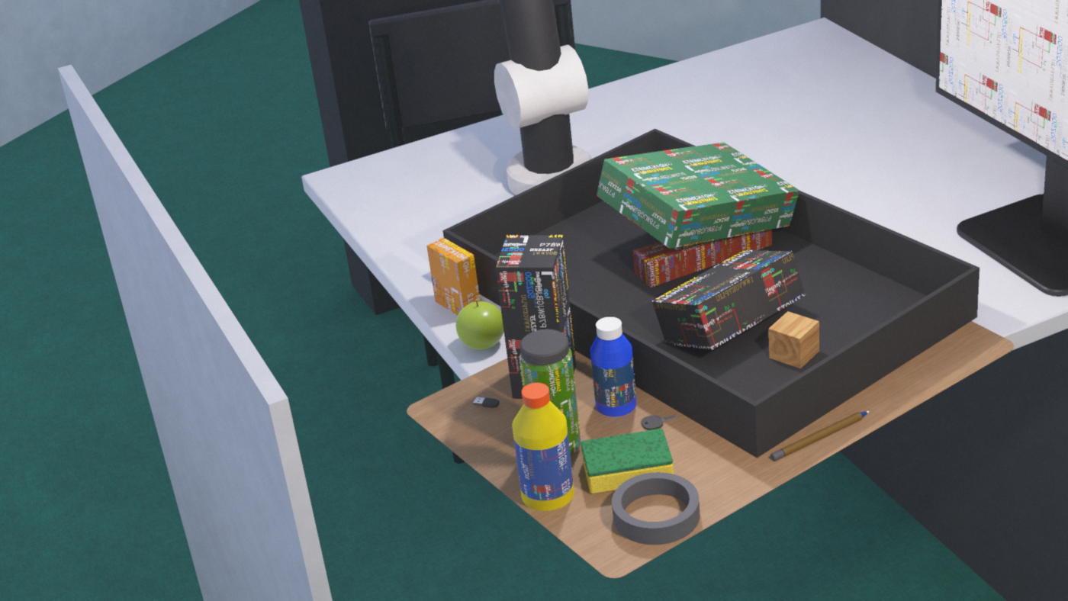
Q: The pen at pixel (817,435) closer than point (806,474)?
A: Yes.
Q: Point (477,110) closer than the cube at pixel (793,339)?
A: No.
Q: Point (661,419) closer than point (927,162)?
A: Yes.
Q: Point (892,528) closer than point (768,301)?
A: No.
